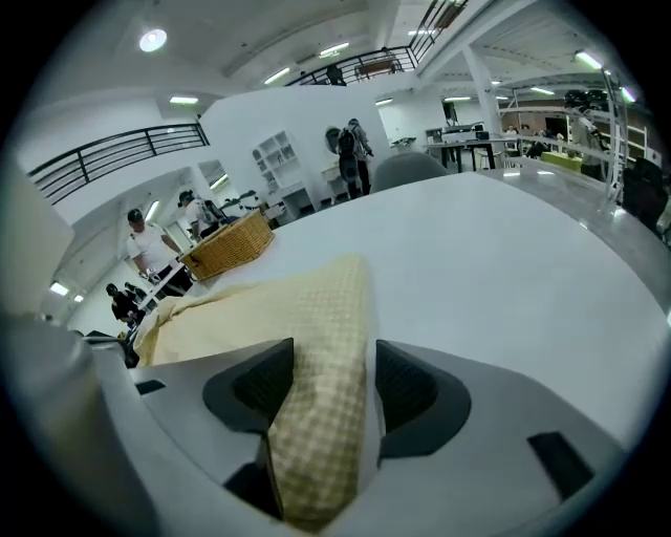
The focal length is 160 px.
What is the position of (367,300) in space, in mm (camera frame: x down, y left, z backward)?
(36, -32, -153)

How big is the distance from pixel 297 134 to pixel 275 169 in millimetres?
915

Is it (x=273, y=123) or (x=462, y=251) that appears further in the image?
(x=273, y=123)

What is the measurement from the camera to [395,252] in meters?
0.194

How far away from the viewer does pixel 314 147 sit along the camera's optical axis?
292.2 cm

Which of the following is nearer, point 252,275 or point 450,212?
point 450,212

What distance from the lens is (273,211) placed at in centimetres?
320.3

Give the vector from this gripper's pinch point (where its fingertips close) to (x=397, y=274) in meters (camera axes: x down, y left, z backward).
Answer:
(-0.042, -0.075, -0.058)

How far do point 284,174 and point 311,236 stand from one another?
3716mm

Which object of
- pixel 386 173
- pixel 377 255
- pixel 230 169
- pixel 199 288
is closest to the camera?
pixel 377 255

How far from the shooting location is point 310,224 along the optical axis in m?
0.399

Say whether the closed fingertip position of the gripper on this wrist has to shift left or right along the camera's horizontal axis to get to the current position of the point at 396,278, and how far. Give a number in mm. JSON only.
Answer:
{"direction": "right", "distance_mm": 72}

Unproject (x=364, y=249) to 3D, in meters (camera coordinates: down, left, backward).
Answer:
(-0.022, -0.042, -0.226)

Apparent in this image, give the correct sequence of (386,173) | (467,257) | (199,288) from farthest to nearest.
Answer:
(386,173) → (199,288) → (467,257)

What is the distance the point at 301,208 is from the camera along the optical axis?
3.927 metres

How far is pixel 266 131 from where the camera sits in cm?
270.6

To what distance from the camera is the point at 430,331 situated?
4.15 inches

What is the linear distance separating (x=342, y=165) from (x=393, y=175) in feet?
7.156

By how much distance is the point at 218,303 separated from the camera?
21.7 cm

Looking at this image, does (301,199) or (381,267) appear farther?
(301,199)

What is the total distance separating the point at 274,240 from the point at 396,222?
1.027 feet

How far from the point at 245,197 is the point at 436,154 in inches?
237.66

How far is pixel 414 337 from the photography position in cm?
10.8

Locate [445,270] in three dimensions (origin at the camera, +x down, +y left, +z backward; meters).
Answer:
(0.006, -0.112, -0.143)

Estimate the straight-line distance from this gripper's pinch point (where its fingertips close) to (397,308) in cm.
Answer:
7.0

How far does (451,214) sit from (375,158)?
360.2 centimetres
